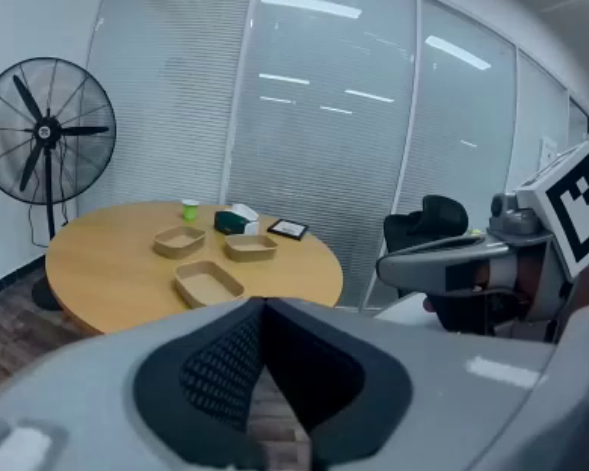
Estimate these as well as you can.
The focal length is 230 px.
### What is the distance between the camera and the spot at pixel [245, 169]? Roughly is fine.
It's 127 centimeters away.

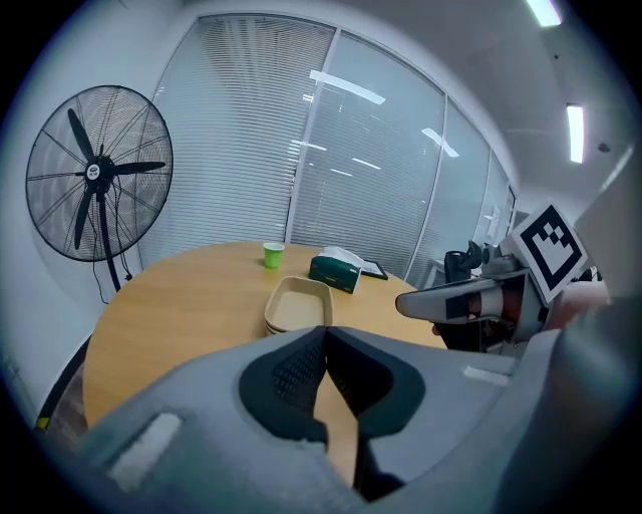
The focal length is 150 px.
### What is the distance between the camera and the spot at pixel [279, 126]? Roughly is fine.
It's 68 centimeters away.

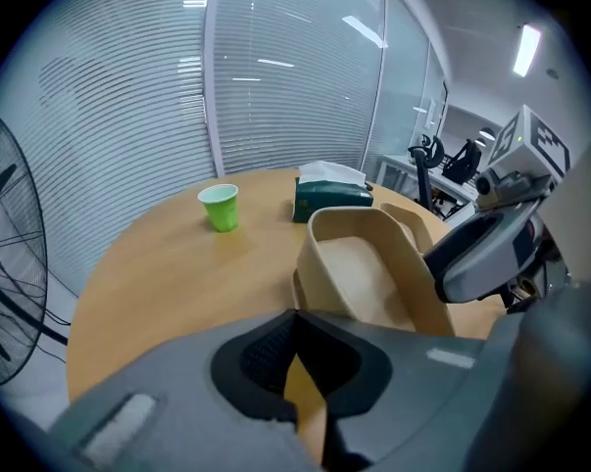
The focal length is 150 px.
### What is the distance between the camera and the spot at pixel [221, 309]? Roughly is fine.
It's 16 centimeters away.

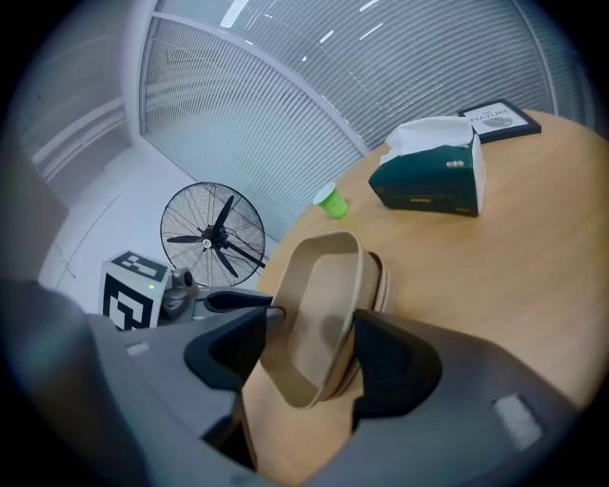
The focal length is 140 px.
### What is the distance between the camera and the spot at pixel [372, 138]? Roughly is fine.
It's 52 centimeters away.

